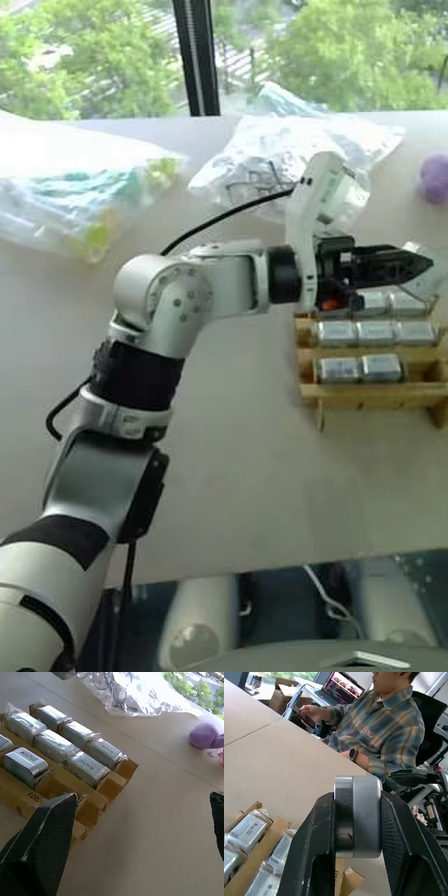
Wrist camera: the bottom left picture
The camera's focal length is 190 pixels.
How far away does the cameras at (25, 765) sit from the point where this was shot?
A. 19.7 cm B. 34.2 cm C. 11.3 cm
A
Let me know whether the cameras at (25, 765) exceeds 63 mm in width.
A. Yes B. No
B
